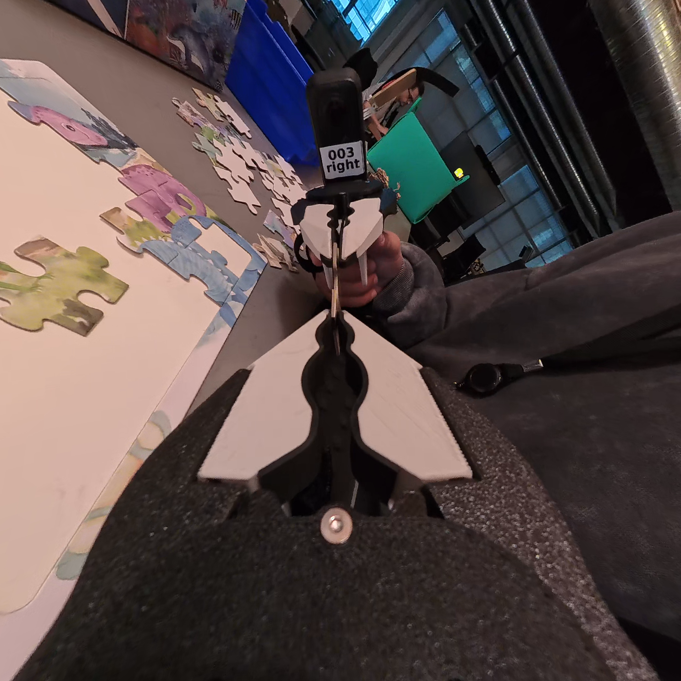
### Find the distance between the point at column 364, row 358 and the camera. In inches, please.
3.9

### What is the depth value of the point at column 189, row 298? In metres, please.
0.216

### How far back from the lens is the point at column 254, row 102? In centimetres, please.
48.0

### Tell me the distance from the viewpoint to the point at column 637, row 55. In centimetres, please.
252.4

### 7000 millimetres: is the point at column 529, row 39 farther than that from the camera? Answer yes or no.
No

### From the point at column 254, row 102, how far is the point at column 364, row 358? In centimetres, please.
57.7

